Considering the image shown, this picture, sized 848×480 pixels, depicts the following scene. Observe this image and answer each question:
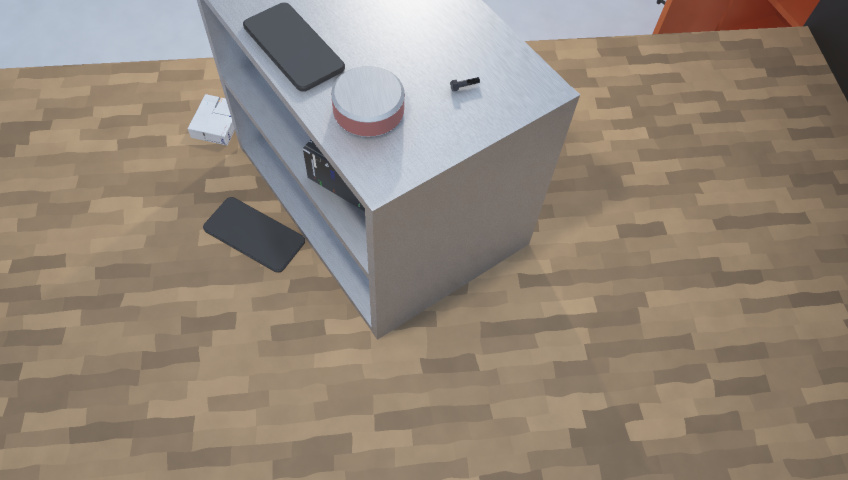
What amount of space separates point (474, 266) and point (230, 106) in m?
0.474

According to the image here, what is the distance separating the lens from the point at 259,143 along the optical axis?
49.88 inches

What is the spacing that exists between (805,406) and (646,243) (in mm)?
343

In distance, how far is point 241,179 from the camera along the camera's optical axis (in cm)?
124.6

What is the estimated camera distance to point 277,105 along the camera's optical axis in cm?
108.3

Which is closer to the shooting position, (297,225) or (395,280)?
(395,280)

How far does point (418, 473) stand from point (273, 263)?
403mm

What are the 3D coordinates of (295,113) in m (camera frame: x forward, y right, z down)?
(0.854, -0.153, -0.151)

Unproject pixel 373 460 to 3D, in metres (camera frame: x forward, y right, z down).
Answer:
(1.017, -0.072, 0.313)

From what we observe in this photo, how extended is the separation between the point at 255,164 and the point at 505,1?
59.51 inches

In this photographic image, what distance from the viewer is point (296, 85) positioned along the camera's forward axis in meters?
0.862

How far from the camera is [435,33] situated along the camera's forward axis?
0.925 m

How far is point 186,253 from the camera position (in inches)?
46.04

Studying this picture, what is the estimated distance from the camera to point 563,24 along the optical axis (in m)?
2.418

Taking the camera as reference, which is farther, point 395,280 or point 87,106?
point 87,106

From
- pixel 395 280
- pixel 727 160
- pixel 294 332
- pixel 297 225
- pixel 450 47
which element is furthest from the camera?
pixel 727 160

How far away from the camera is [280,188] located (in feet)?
4.007
